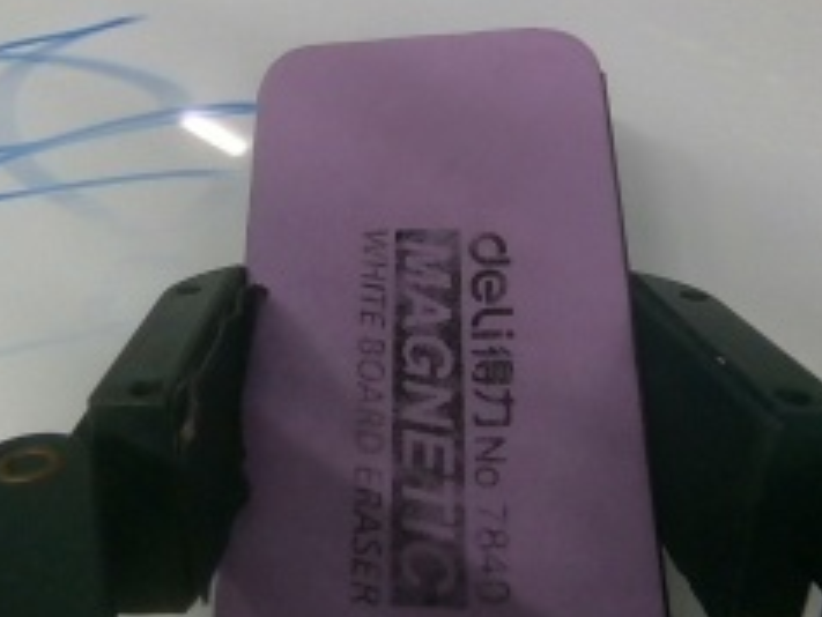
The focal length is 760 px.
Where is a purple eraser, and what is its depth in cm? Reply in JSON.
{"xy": [442, 577], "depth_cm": 7.8}
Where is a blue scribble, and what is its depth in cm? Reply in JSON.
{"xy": [12, 154], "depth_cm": 14.6}
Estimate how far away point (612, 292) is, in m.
0.085
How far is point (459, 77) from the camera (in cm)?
9.5
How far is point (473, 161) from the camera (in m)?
0.091
